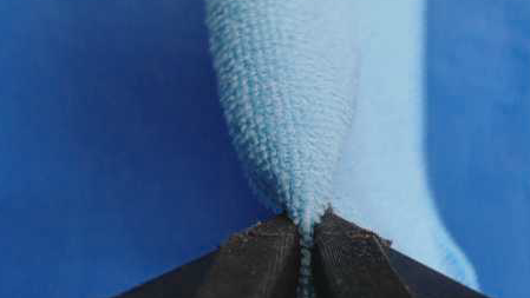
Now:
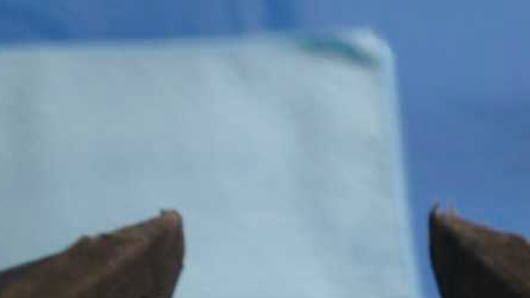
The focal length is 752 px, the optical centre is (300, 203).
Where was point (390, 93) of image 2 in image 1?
out of view
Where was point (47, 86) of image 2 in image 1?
out of view
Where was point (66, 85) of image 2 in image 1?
out of view
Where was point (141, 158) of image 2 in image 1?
out of view
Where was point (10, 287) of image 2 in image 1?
on the gripper
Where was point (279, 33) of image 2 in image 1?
out of view
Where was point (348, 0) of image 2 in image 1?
out of view
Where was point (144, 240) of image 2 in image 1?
on the gripper
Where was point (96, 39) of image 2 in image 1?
out of view
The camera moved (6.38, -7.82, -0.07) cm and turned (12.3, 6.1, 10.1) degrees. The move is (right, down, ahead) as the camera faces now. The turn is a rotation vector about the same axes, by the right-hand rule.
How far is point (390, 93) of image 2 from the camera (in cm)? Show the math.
Same point in image 1: out of view, so can't triangulate
Depth: about 34.7 cm
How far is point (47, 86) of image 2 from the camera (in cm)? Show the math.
Same point in image 1: out of view, so can't triangulate
Depth: about 34.0 cm
